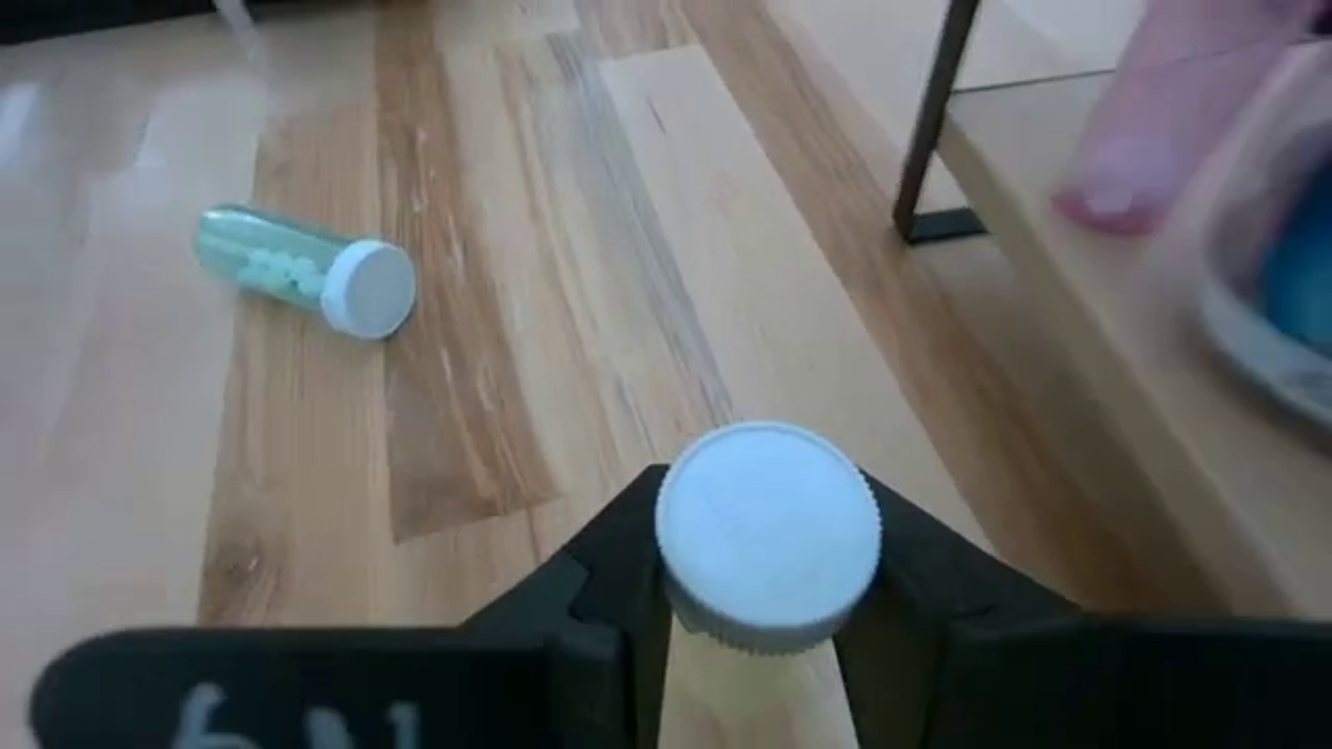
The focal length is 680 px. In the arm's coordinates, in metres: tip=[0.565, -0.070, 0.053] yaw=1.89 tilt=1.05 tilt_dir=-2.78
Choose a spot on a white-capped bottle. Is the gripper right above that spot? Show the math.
White-capped bottle: pixel (766, 525)
Going straight down, the gripper lands at: (741, 606)
Gap right in the image ~ 0.001 m
Gap up in the image ~ -0.019 m, ignoring height (the point only appears above the landing spot because of the viewpoint)
Image right, in the arm's axes = (cos(yaw), sin(yaw)) = (cos(1.89), sin(1.89)) = (-0.314, 0.949)
Image up, in the arm's axes = (-sin(yaw), cos(yaw)) = (-0.949, -0.314)
Move = gap right * image right + gap up * image up = 0.001 * (-0.314, 0.949) + (-0.019) * (-0.949, -0.314) = (0.018, 0.007) m
New position = tip + move = (0.565, -0.070) + (0.018, 0.007) = (0.583, -0.063) m
Distance to move = sqrt(0.018**2 + 0.007**2) = 0.019 m
Lined up (within 0.02 m)? 0.019 < 0.02, so yes
